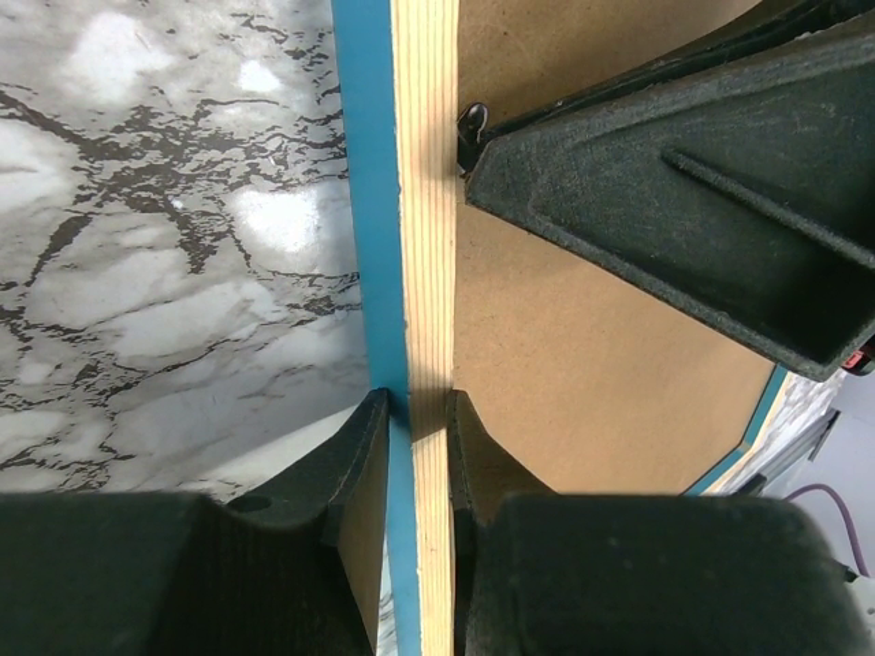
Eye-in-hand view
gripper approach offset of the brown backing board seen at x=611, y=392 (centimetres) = 5
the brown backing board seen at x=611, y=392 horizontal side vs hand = right
